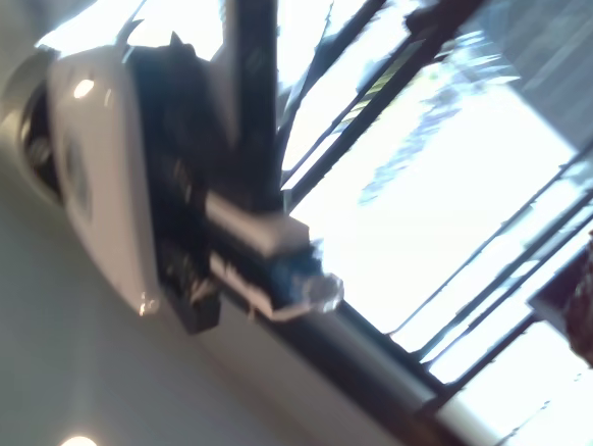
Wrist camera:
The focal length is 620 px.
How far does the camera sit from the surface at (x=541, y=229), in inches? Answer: Depth: 119.4in.
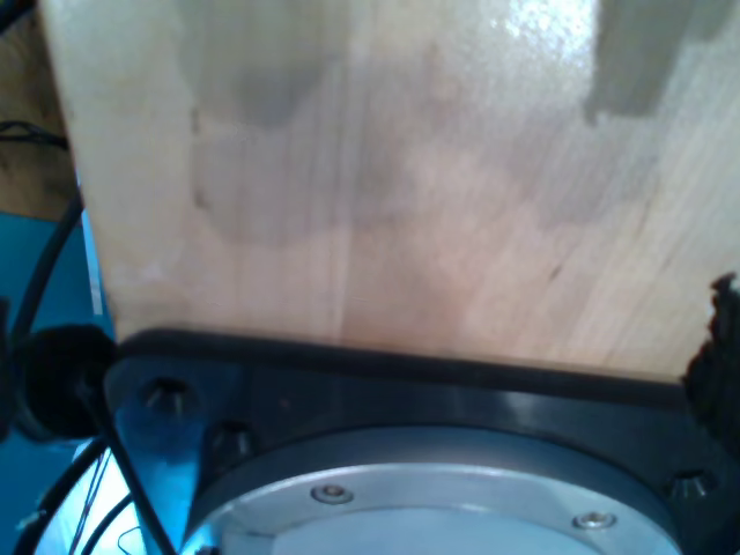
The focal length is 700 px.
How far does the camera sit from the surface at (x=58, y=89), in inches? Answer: Depth: 4.1in.
